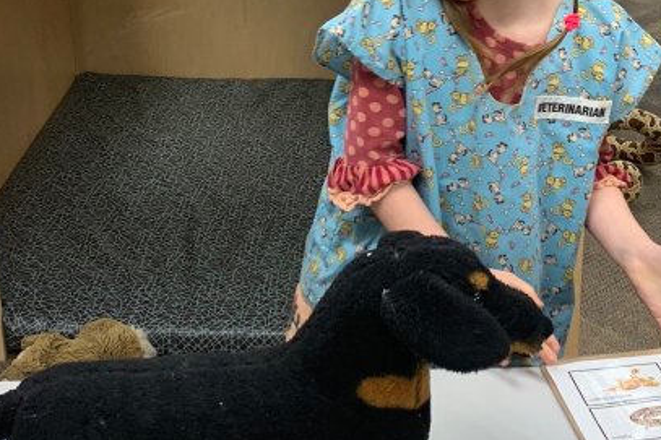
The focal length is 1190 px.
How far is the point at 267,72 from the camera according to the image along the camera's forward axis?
2840 millimetres

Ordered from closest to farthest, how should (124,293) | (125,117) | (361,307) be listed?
(361,307) < (124,293) < (125,117)

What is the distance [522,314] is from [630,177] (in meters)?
1.67

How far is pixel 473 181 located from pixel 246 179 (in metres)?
1.25

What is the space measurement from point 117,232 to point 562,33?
4.06ft

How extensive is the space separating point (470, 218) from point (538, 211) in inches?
2.7

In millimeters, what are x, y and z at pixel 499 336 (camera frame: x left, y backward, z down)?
(-102, -721, 71)

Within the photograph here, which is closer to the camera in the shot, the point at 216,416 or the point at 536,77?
the point at 216,416

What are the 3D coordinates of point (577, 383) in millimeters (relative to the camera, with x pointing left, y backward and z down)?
(-214, -1030, 143)

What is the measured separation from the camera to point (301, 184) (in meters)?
2.36

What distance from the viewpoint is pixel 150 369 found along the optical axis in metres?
0.79

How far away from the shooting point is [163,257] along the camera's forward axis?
2.11 m

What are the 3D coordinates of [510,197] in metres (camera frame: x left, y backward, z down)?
(-0.18, -1.18, -0.02)

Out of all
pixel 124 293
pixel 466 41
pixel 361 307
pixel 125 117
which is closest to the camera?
pixel 361 307

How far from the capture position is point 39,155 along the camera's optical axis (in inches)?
97.4

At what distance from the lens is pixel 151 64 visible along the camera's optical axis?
9.24ft

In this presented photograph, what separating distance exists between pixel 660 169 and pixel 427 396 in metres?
2.02

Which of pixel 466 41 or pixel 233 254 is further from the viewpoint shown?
pixel 233 254

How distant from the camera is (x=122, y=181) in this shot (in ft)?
7.81

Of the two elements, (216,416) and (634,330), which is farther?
(634,330)

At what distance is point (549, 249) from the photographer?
123 centimetres

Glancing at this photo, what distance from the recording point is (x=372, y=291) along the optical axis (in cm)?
74

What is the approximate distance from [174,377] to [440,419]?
11.6 inches
